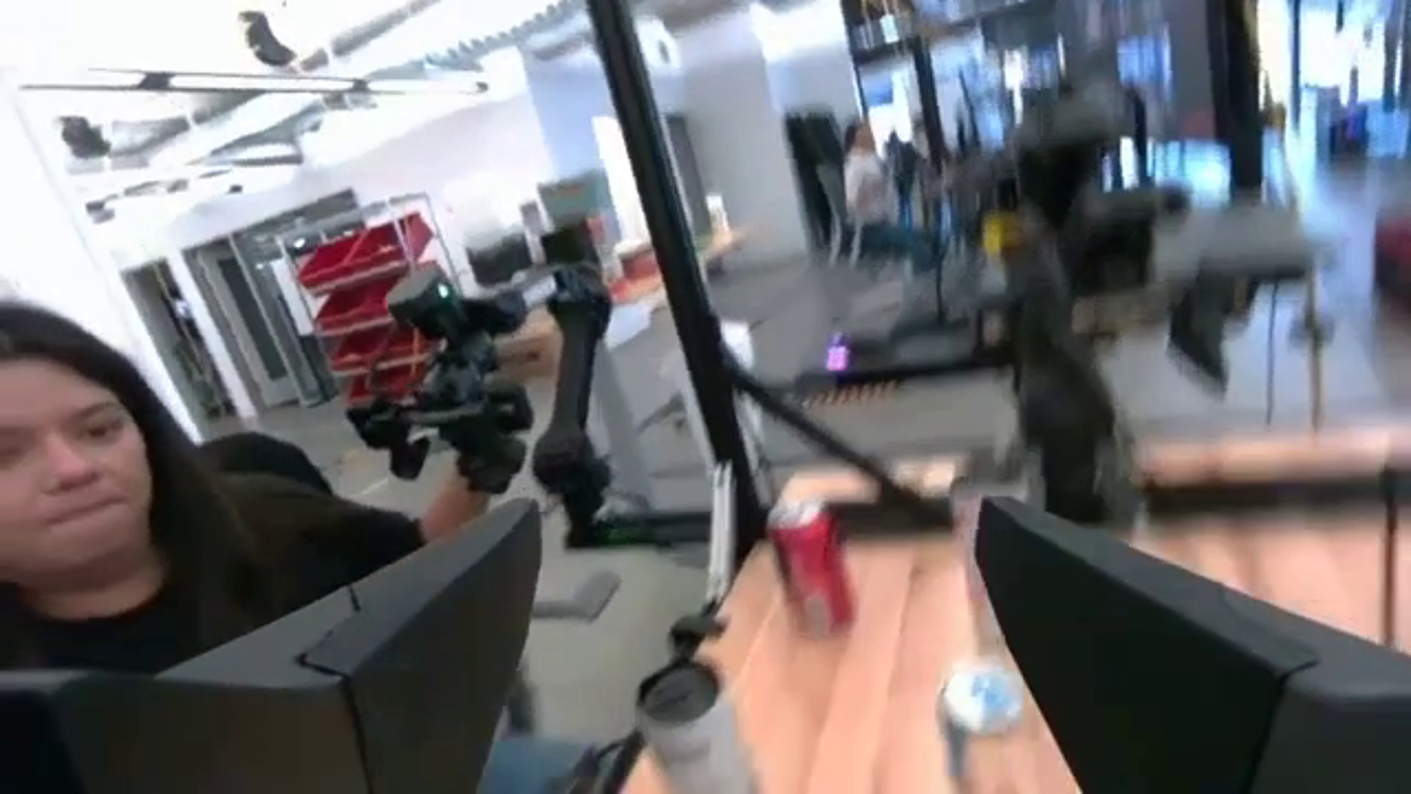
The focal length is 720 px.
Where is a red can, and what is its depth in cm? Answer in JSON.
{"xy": [805, 539], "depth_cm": 63.1}
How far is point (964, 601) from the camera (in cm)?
66.7
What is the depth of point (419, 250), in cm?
392.0
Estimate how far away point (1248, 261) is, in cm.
96.0
